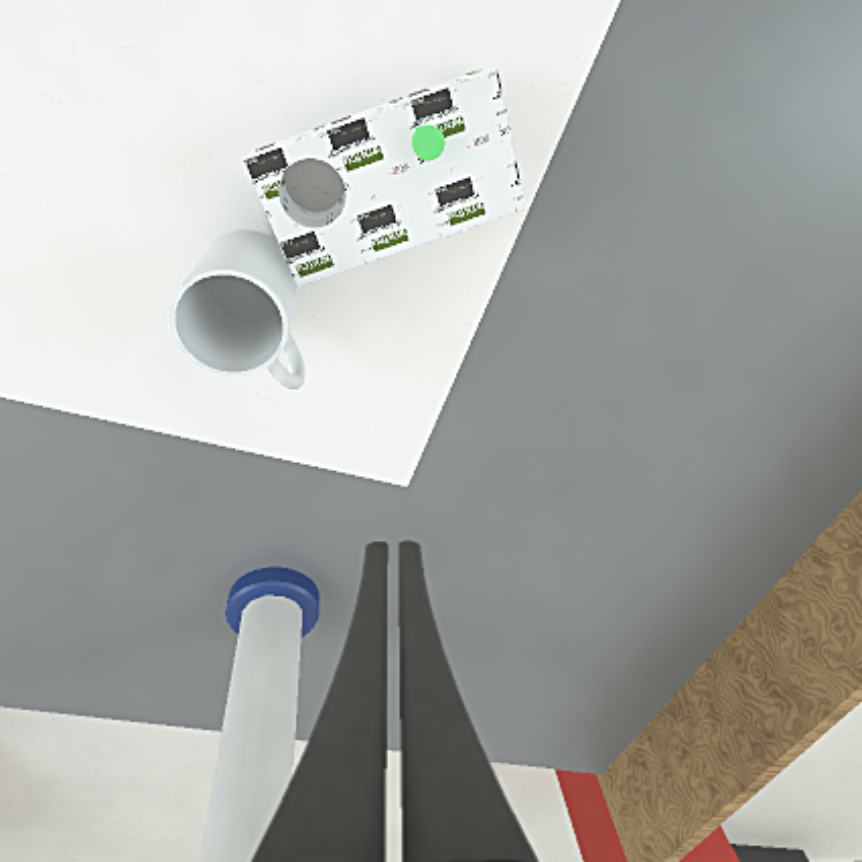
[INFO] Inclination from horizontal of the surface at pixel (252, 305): 0°
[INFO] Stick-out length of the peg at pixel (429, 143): 1.0 cm
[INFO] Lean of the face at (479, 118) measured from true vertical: 90°
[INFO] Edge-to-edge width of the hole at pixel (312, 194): 4.1 cm
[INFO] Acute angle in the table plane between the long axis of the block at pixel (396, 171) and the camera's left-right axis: 16°
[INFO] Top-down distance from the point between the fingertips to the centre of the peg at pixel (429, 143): 5.7 cm
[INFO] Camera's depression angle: 56°
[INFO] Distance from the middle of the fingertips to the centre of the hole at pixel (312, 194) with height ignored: 2.5 cm
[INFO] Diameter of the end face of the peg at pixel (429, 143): 1.9 cm
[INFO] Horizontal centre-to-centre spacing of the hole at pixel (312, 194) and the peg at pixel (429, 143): 7.5 cm
